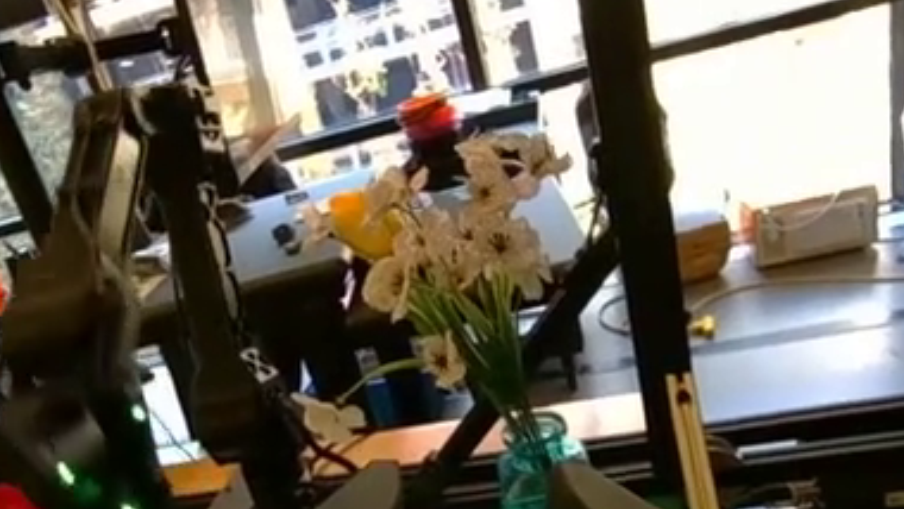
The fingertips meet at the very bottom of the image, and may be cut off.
left or right from the jaws to the vase at (536, 445):
right
the vase at (536, 445) depth along approach from the fingertips:
15.8 inches
